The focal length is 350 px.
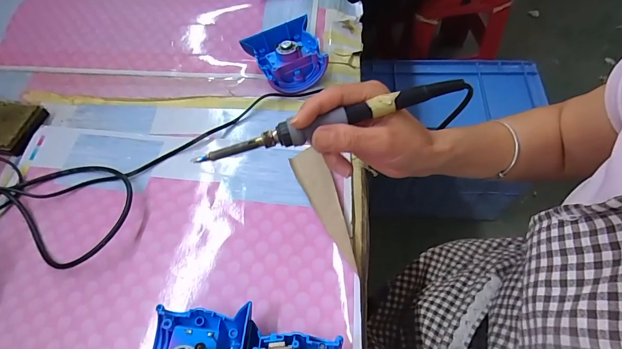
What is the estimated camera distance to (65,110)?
1.478 ft

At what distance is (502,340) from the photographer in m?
0.319

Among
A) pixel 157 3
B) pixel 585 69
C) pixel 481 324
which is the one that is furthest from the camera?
pixel 585 69

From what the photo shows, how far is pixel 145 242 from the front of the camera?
14.09 inches

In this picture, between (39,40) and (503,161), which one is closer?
(503,161)

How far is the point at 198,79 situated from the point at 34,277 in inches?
11.44

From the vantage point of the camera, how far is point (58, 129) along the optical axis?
0.433 meters

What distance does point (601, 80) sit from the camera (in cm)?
144.6

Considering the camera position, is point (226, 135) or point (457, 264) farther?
point (457, 264)

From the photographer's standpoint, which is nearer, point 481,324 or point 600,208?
point 600,208

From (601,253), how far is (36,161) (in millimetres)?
537

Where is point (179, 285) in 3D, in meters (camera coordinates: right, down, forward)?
(-0.126, 0.106, 0.332)

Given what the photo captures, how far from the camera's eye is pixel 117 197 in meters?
0.385

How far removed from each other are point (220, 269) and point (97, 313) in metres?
0.117

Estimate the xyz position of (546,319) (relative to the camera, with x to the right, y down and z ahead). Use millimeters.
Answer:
(145, 89, 212)

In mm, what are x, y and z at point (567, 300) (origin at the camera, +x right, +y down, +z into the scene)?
(153, 75, 206)

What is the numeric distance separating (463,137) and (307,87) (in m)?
0.214

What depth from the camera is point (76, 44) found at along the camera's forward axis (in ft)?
1.650

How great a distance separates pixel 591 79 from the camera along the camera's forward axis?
1419mm

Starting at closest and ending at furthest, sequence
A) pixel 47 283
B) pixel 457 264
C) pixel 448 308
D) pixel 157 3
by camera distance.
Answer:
pixel 47 283 < pixel 448 308 < pixel 457 264 < pixel 157 3

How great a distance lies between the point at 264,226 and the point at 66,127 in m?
0.290

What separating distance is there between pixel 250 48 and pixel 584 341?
43.3 cm

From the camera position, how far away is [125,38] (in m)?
0.502
